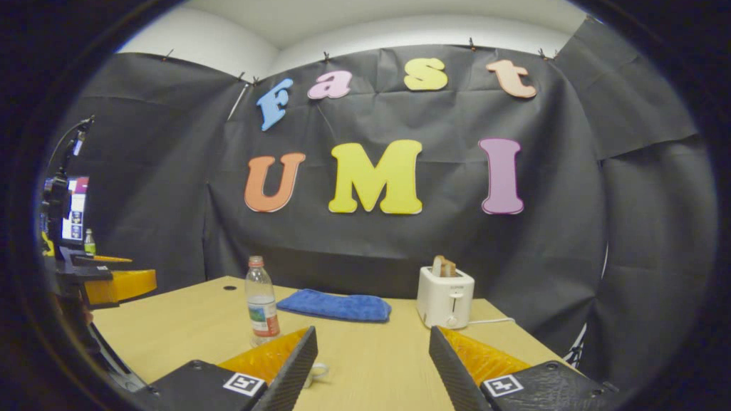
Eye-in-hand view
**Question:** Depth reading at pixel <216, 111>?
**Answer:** about 117.5 cm

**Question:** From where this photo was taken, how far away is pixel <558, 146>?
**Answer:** about 67.5 cm

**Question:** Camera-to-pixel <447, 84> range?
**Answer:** about 90.2 cm

